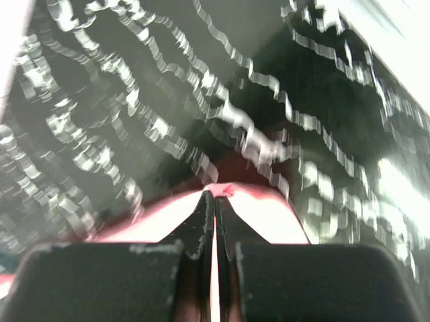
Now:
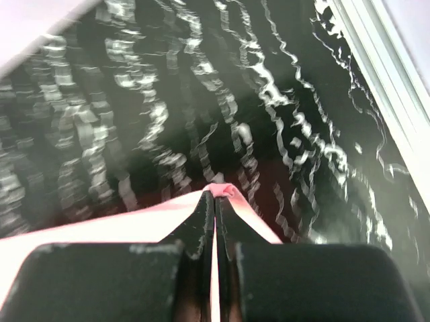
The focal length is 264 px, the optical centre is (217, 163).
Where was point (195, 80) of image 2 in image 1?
[153, 150]
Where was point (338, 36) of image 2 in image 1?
[339, 29]
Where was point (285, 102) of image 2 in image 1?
[281, 157]
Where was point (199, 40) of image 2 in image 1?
[136, 95]
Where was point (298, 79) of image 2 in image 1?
[290, 119]
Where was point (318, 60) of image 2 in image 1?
[314, 81]
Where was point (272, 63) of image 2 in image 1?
[243, 103]
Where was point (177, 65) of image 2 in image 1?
[125, 135]
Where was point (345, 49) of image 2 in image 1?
[357, 49]
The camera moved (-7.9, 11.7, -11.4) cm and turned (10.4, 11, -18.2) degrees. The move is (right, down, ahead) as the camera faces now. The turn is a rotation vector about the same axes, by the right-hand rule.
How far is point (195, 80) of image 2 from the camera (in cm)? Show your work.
In image 1: (153, 150)
Lens distortion: small
Without the rotation = (153, 150) rotated by (-10.4, -11, 18.2) degrees = (97, 169)
Disparity in x = 97 - 195 = -98 px
Pixels from centre = 97 - 217 = -120 px
Depth = (focal length × move right - pixels from centre × move ahead) / disparity = (264 × (-7.9) - (-120) × (-11.4)) / (-98) = (-2085.6 - 1368) / (-98) = -3453.6 / (-98) = 35.2 cm
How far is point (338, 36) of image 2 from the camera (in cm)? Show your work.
In image 1: (339, 29)
Lens distortion: small
Without the rotation = (339, 29) rotated by (-10.4, -11, 18.2) degrees = (301, 122)
Disparity in y = 122 - 36 = 86 px
Pixels from centre = 122 - 163 = -41 px
Depth = (focal length × move down - pixels from centre × move ahead) / disparity = (264 × 11.7 - (-41) × (-11.4)) / 86 = (3088.8 - 467.4) / 86 = 2621.4 / 86 = 30.5 cm
